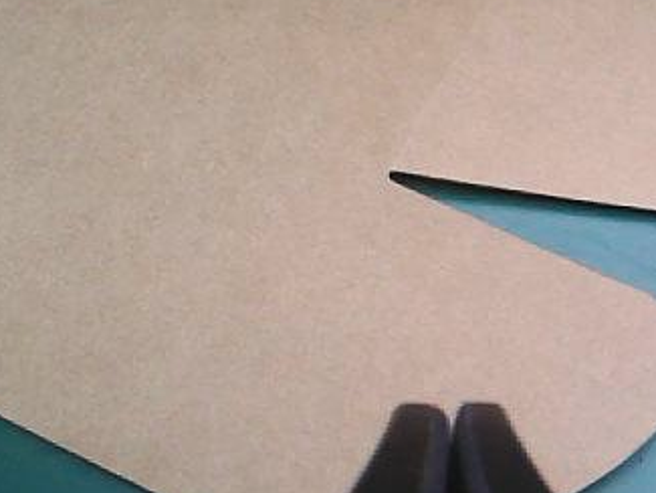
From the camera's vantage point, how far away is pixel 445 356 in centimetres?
23.7

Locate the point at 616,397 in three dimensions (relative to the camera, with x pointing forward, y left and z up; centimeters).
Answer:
(23.4, -6.9, -3.6)

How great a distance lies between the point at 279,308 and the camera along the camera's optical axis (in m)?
0.24

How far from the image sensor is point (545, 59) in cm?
27.1

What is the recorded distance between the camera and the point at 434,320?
24.0cm

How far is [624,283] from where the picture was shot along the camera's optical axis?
0.831 ft

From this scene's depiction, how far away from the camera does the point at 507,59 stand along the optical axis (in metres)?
0.27

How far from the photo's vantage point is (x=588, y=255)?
0.854ft

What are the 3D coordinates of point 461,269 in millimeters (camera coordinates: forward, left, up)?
(247, -33, -6)

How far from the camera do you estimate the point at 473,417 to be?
114 millimetres

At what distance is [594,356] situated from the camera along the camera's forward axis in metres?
0.24

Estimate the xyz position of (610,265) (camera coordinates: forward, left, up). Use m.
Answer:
(0.258, -0.075, -0.005)
